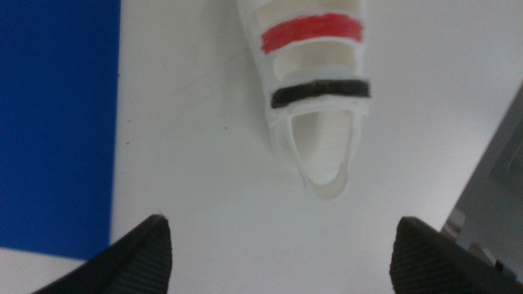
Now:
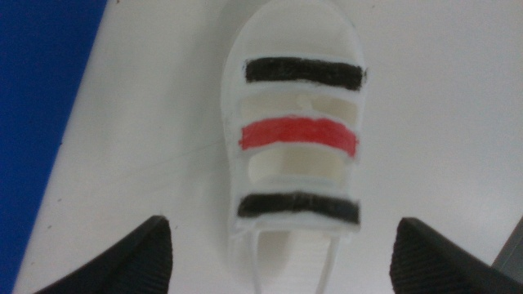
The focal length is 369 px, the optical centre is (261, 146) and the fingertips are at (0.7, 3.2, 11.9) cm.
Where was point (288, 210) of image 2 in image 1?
[311, 96]
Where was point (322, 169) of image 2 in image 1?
[334, 58]
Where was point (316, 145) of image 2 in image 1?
[326, 38]
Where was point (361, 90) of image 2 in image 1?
out of view
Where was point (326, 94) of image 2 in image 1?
out of view
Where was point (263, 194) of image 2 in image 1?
[288, 87]
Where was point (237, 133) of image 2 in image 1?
[258, 40]
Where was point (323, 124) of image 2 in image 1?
[328, 18]
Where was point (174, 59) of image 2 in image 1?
out of view
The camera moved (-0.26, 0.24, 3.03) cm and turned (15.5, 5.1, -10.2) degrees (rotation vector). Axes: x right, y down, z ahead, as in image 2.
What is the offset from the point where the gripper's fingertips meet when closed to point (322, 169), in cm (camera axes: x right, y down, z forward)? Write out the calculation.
Same point in image 1: (334, 58)
Lens distortion: small
Corrected for the turn = (334, 58) rotated by (-15.5, -5.1, 10.2) degrees = (304, 170)
Shift in x = 304 - 322 = -18 px
Pixels from centre = 304 - 261 = 43 px
Depth = (focal length * move right - pixels from centre * move ahead) / shift = (369 * (-0.26) - 43 * 3.03) / (-18) = (-95.94 - 130.29) / (-18) = -226.23 / (-18) = 12.6 cm
Right of the camera = (x - centre x) * depth / focal length = (322 - 261) * 12.6 / 369 = 2.1 cm
Down from the camera = (y - centre y) * depth / focal length = (169 - 146) * 12.6 / 369 = 0.8 cm
Offset = (right, down, depth) - fingertips = (2.1, 0.8, 12.6) - (0.7, 3.2, 11.9) = (1.4, -2.4, 0.7) cm
Would closing now pinch that exact spot? no
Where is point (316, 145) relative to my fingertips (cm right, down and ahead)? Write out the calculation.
Same point in image 1: (326, 38)
Lens distortion: small
Corrected for the turn = (326, 38) rotated by (-15.5, -5.1, 10.2) degrees = (299, 151)
Shift in x = 299 - 316 = -17 px
Pixels from centre = 299 - 261 = 38 px
Depth = (focal length * move right - pixels from centre * move ahead) / shift = (369 * (-0.26) - 38 * 3.03) / (-17) = (-95.94 - 115.14) / (-17) = -211.08 / (-17) = 12.4 cm
Right of the camera = (x - centre x) * depth / focal length = (316 - 261) * 12.4 / 369 = 1.8 cm
Down from the camera = (y - centre y) * depth / focal length = (145 - 146) * 12.4 / 369 = 0.0 cm
Offset = (right, down, depth) - fingertips = (1.8, 0.0, 12.4) - (0.7, 3.2, 11.9) = (1.1, -3.2, 0.5) cm
Would closing now pinch that exact spot? no
